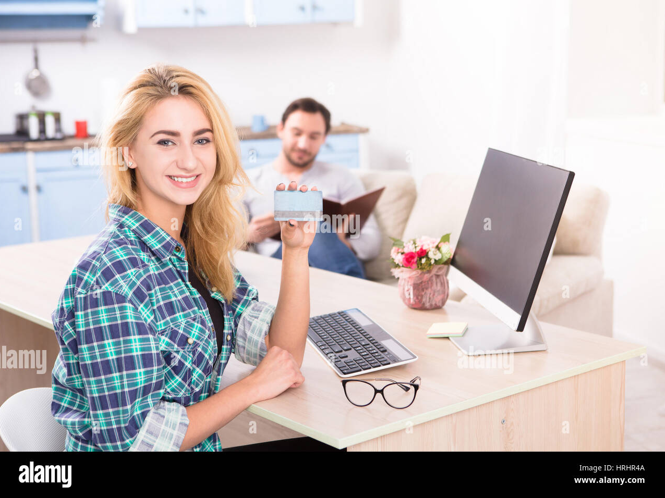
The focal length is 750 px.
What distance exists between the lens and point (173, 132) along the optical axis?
1.41 metres

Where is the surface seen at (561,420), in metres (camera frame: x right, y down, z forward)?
(0.46, 0.35, 1.51)

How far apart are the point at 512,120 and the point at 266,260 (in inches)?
77.1

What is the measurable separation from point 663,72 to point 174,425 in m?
3.55

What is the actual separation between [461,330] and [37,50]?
3.88 m

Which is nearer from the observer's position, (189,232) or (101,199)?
(189,232)

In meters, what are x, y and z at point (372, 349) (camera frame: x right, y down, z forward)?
(0.09, 0.22, 1.60)

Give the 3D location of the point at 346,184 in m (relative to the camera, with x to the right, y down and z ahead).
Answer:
(0.06, -0.29, 3.29)

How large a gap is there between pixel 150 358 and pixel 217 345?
273 millimetres

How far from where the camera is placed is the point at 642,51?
3.93 meters

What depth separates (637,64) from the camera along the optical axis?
395 centimetres

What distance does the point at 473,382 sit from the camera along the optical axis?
144 cm

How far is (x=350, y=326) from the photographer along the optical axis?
176cm

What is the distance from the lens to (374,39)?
5.58 meters

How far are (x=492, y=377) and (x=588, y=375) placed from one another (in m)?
0.22

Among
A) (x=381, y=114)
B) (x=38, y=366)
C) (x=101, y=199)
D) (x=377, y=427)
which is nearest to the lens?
(x=377, y=427)

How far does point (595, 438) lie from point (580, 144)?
2556 mm

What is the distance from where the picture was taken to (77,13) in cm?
446

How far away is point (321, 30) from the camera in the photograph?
541 centimetres

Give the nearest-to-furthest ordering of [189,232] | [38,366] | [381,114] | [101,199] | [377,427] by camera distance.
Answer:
[377,427] < [189,232] < [38,366] < [101,199] < [381,114]

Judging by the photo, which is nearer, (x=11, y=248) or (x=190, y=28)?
(x=11, y=248)

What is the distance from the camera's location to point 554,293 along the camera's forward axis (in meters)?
2.56

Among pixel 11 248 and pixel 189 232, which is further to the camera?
pixel 11 248
